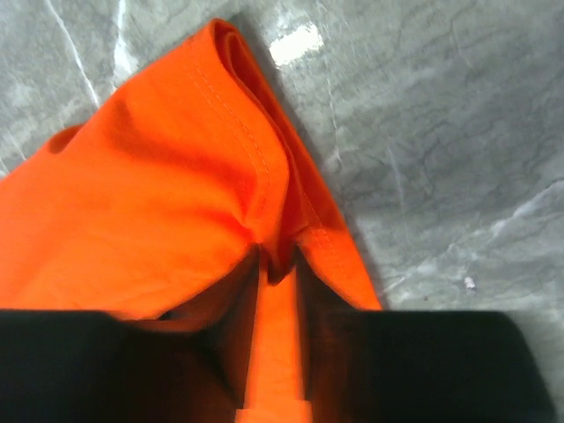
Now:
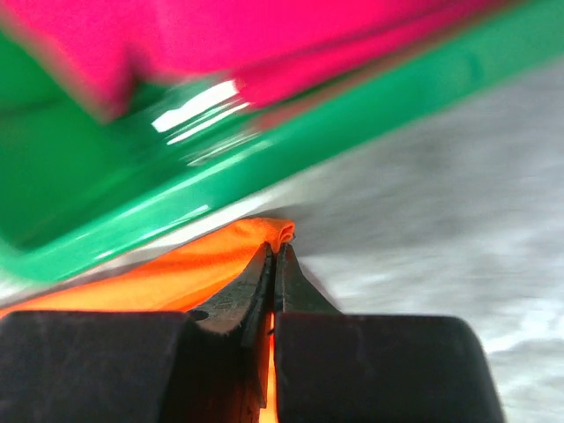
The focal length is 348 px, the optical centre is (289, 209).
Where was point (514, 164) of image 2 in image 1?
out of view
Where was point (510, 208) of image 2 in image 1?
out of view
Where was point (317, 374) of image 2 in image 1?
on the gripper
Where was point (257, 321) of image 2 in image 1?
on the gripper
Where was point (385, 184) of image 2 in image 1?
out of view
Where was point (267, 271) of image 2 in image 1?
on the gripper
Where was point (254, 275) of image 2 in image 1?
on the gripper
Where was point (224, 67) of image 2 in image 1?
moved
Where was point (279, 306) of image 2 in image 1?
on the gripper
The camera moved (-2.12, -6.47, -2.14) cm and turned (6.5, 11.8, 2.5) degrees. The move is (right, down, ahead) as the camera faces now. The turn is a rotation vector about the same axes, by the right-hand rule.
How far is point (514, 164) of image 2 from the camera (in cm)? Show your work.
Match in image 1: out of view, so can't triangulate
Depth ≈ 12.7 cm
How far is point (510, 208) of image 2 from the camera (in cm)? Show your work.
Match in image 1: out of view, so can't triangulate
Depth ≈ 13.4 cm
